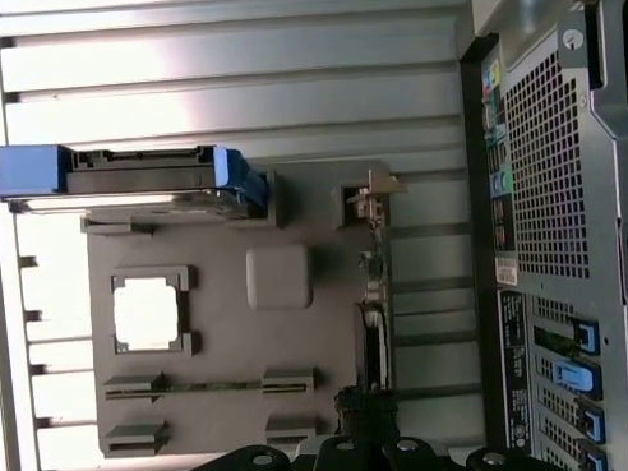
[INFO] true distance the gpu @ (373, 313) to the surface at (595, 235): 5.0 inches
[INFO] viewer distance to the surface at (238, 384): 13.8 inches
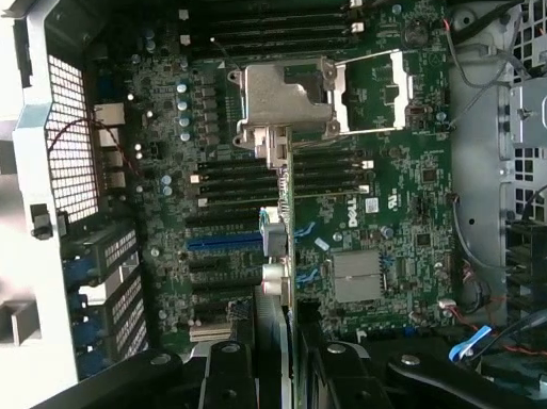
[INFO] true distance the surface at (247, 241) to the surface at (467, 195): 8.4 inches
[INFO] viewer distance to the surface at (467, 195): 16.1 inches
